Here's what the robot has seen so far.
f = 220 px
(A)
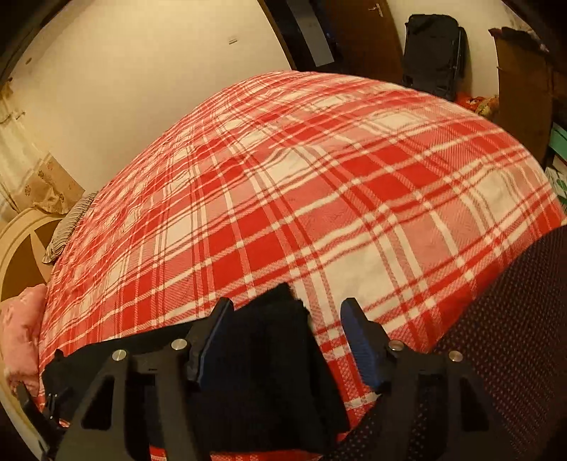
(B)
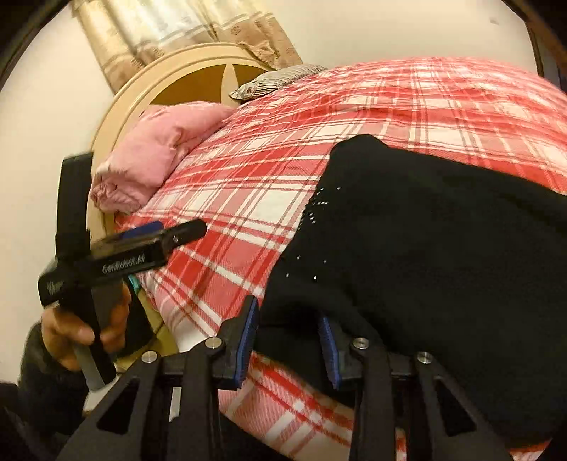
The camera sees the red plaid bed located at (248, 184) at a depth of 0.285 m.
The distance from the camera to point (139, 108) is 0.730 m.
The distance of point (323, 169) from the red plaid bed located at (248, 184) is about 0.107 m.
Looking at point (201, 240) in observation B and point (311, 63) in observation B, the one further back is point (311, 63) in observation B.
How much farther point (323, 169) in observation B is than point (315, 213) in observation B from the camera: 0.093 m.
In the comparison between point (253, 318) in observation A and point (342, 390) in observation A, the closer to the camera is point (342, 390) in observation A.
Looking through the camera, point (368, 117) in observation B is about 0.283 m away.
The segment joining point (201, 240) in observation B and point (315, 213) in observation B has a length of 0.179 m.
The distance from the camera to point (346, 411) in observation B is 0.092 m.
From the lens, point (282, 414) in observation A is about 0.108 m away.
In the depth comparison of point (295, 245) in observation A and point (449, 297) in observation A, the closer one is point (449, 297) in observation A.
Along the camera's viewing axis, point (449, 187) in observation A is 0.155 m out.
